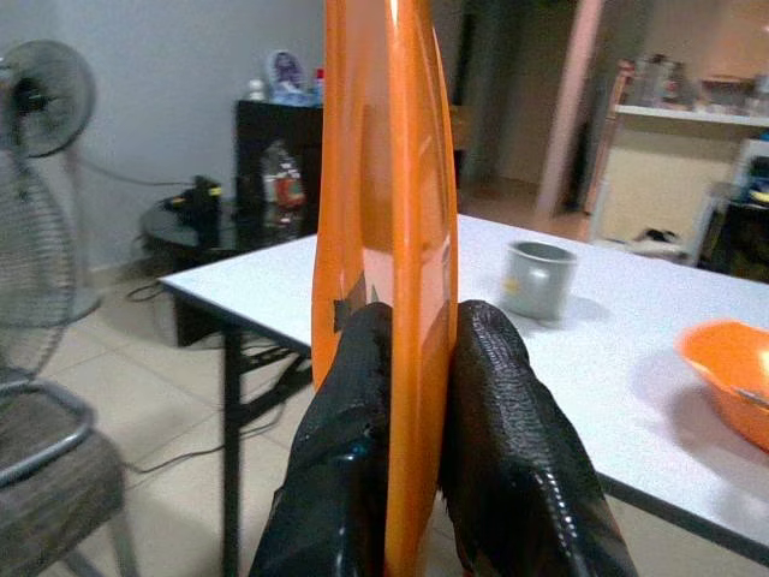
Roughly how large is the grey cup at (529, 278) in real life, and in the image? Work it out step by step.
Actual size ≈ 7.9 cm
Edge pixels: (504, 272), (569, 288)
Apparent size = √((569 − 504)² + (288 − 272)²) = 67 px
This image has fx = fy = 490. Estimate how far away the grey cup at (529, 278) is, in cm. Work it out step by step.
Depth = focal length × actual size ÷ apparent size = 490 × 7.9 ÷ 67 = 57.8 cm
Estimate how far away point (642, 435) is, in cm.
39.8
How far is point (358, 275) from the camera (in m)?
0.16
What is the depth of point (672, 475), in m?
0.36
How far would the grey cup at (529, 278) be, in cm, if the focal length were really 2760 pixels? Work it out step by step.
Depth = focal length × actual size ÷ apparent size = 2760 × 7.9 ÷ 67 = 325.4 cm
